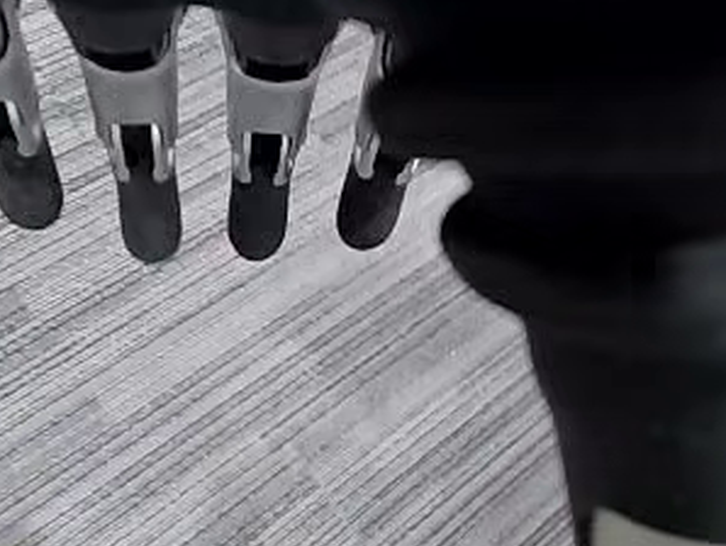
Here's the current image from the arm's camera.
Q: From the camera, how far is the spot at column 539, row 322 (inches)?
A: approximately 2.7 inches
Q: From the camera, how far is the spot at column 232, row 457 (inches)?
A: approximately 22.0 inches
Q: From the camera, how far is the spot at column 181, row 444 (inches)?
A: approximately 21.5 inches
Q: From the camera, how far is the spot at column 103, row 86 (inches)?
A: approximately 5.5 inches
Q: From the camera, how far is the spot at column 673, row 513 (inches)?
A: approximately 2.8 inches
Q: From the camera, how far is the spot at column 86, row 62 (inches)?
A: approximately 5.4 inches
